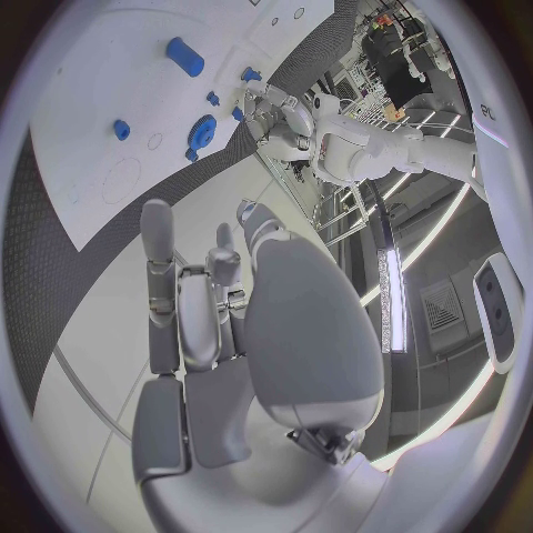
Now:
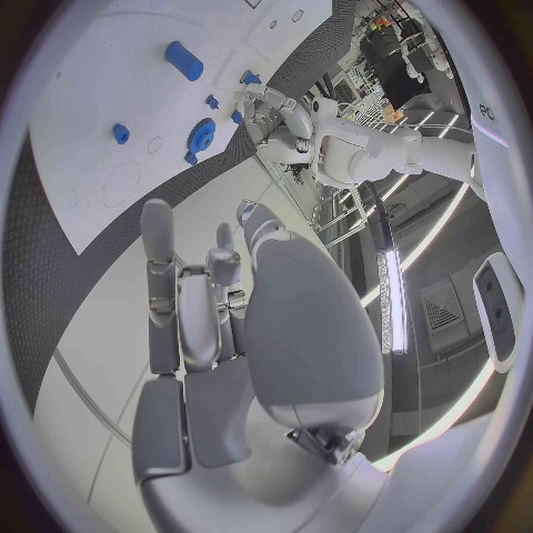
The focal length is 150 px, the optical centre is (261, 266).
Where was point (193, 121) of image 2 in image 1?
[194, 118]
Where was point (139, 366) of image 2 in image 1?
[139, 362]
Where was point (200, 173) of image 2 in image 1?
[201, 170]
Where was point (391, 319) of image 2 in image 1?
[391, 317]
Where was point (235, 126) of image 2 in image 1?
[236, 122]
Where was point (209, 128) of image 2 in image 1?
[210, 125]
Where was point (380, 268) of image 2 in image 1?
[380, 266]
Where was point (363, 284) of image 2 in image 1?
[363, 283]
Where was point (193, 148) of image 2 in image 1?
[194, 145]
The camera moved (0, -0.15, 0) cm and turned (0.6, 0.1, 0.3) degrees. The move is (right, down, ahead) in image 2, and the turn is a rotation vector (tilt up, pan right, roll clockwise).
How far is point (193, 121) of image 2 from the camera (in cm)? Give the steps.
In image 1: (194, 118)
Lens distortion: too large to triangulate
Depth by eye ≈ 18.9 cm
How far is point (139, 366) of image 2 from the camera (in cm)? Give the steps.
In image 1: (139, 362)
Lens distortion: too large to triangulate
Depth by eye ≈ 79.0 cm
